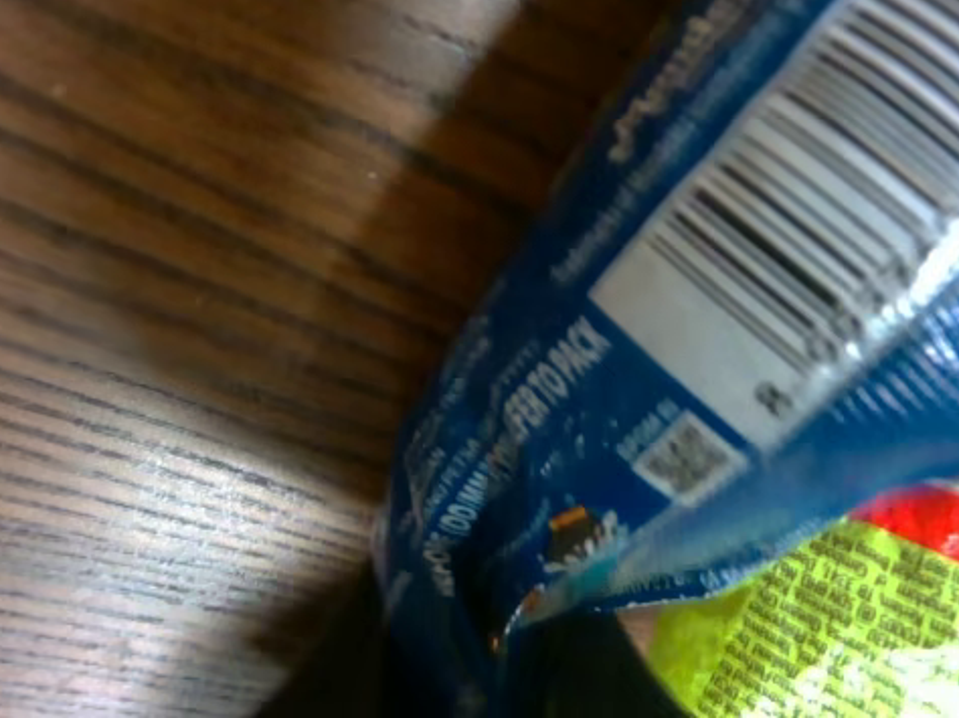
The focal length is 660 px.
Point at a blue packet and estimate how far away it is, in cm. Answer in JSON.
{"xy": [786, 324], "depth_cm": 5.5}
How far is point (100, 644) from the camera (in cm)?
10.0
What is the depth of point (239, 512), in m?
0.093
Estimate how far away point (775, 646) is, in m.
0.087
